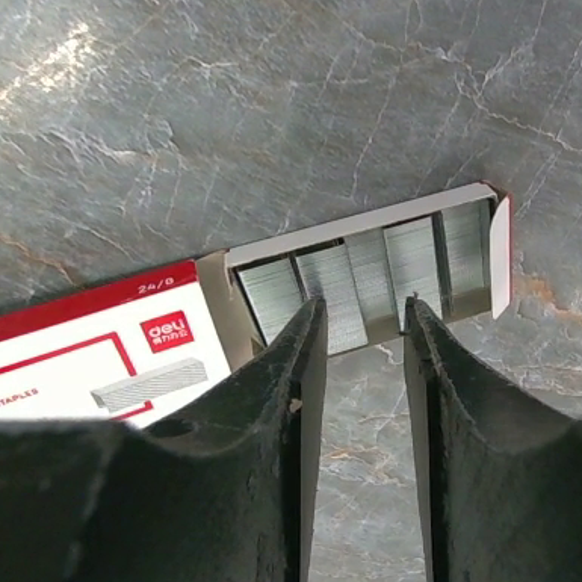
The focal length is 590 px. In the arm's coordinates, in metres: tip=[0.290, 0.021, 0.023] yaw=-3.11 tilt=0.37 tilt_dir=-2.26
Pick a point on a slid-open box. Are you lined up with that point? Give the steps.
Slid-open box: pixel (130, 348)
Where the gripper would land: (353, 286)
Gap right in the image ≈ -0.056 m
Gap up in the image ≈ 0.000 m
Image right, in the arm's axes = (cos(yaw), sin(yaw)) = (cos(-3.11), sin(-3.11)) = (-1.000, -0.032)
Image up, in the arm's axes = (-sin(yaw), cos(yaw)) = (0.032, -1.000)
Move = gap right × image right + gap up × image up = -0.056 × (-1.000, -0.032) + 0.000 × (0.032, -1.000) = (0.056, 0.002) m
New position = tip + move = (0.290, 0.021) + (0.056, 0.002) = (0.346, 0.023) m
Distance to move = √(0.056² + 0.002²) = 0.056 m
Lined up (within 0.02 m)? 0.056 ≥ 0.02, so no
